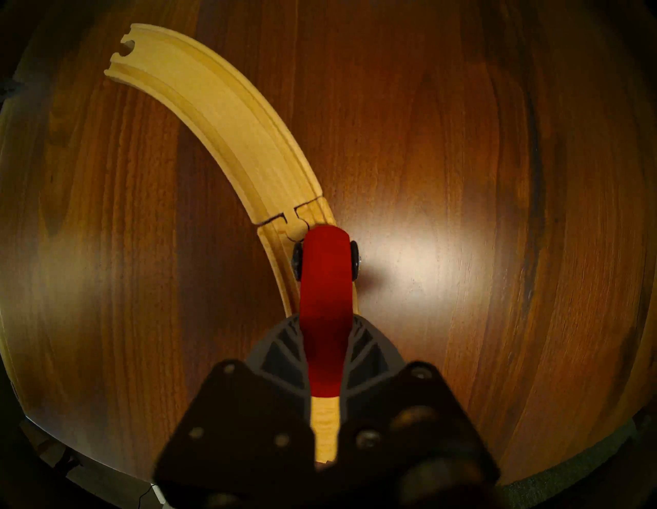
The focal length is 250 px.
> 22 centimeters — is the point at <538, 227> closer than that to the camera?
Yes
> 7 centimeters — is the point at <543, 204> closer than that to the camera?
No
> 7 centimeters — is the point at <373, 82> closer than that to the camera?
No
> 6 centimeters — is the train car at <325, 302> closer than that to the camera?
No
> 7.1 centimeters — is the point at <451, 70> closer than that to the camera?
No
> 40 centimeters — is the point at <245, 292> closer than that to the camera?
Yes
